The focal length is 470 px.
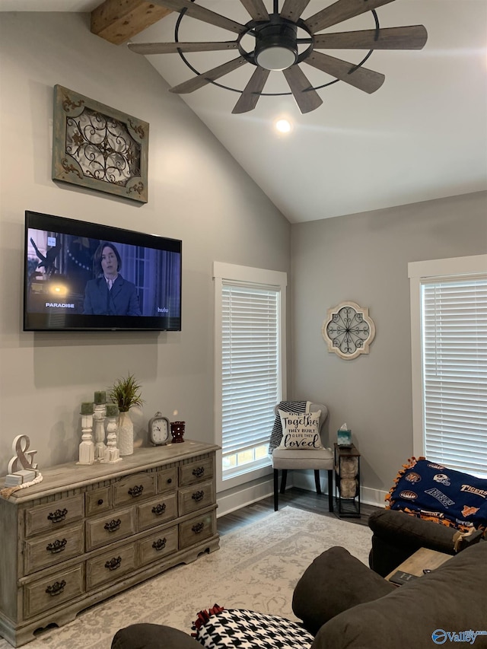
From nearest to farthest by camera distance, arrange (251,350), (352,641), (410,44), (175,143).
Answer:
(352,641) < (410,44) < (175,143) < (251,350)

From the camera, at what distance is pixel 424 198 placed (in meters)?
4.11

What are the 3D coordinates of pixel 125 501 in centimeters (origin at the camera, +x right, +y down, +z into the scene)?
(-71, 106, 285)

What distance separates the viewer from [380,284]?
4.39 m

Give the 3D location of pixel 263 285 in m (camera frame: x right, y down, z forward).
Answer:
(0.20, -0.38, 4.68)

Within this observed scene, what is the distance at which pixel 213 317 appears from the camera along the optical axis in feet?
13.4

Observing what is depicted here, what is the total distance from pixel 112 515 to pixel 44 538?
1.37 ft

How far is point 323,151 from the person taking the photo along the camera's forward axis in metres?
4.00

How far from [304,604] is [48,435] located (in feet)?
6.34

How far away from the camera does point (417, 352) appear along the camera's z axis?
4121 millimetres

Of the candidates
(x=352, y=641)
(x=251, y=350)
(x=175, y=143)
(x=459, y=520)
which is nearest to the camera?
(x=352, y=641)

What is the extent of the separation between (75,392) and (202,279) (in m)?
1.45

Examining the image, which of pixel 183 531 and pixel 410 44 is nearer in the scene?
pixel 410 44

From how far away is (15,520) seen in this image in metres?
2.35

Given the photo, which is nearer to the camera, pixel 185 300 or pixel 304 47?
pixel 304 47

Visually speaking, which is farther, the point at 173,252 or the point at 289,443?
the point at 289,443

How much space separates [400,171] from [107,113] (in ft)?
7.72

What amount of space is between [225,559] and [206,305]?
77.1 inches

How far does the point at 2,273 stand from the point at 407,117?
2.94 meters

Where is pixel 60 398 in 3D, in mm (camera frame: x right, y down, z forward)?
(-1161, 468, 3000)

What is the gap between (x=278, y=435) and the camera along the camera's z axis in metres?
4.51

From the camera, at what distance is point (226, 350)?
4242 millimetres

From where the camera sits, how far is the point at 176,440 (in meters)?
3.55
